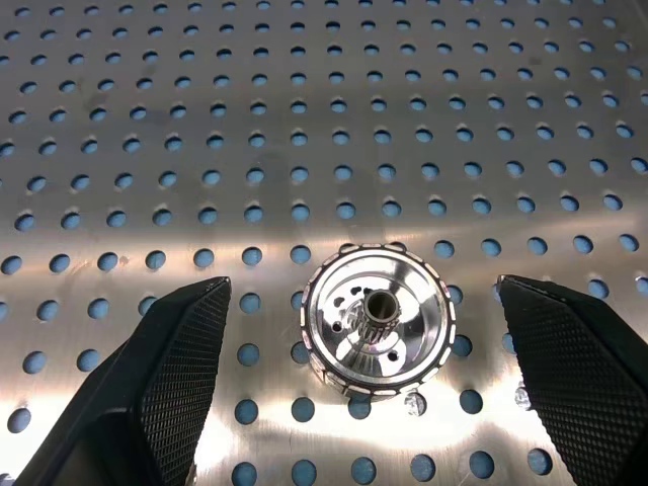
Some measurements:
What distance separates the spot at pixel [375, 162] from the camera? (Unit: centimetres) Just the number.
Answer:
18.4
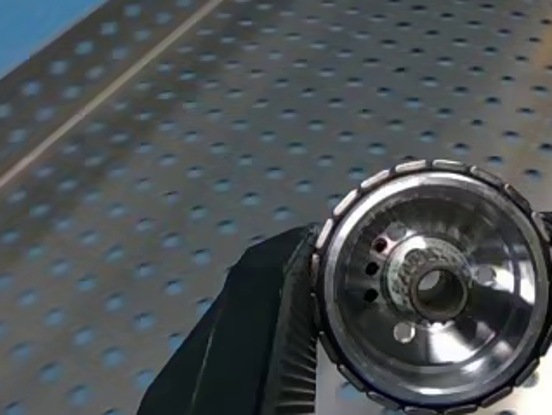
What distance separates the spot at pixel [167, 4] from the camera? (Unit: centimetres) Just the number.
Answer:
34.2
